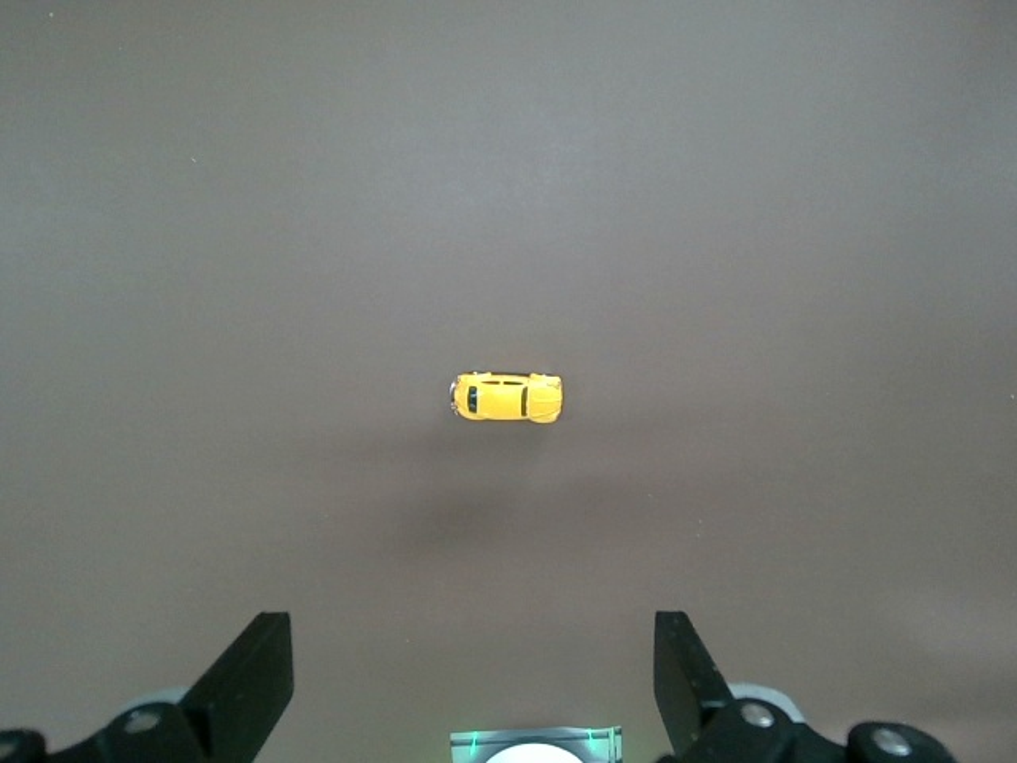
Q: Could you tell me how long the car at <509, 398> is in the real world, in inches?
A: 4.3 in
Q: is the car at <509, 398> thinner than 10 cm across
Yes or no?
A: yes
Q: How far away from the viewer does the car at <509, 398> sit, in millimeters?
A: 592 mm
